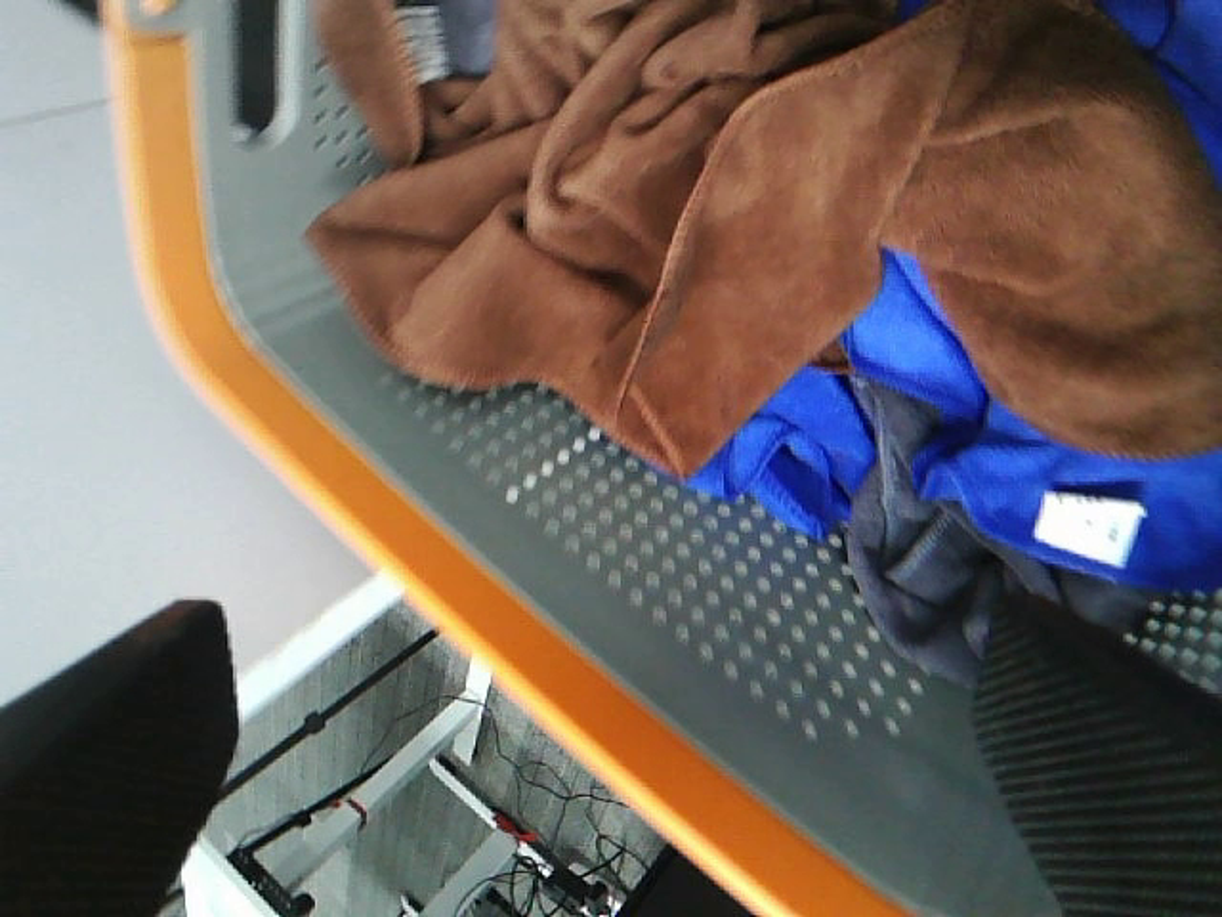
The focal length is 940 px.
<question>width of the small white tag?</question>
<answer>1.9 cm</answer>
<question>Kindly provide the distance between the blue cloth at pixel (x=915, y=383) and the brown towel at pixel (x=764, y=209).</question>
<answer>8.4 cm</answer>
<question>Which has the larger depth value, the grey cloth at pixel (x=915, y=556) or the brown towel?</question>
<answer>the grey cloth</answer>
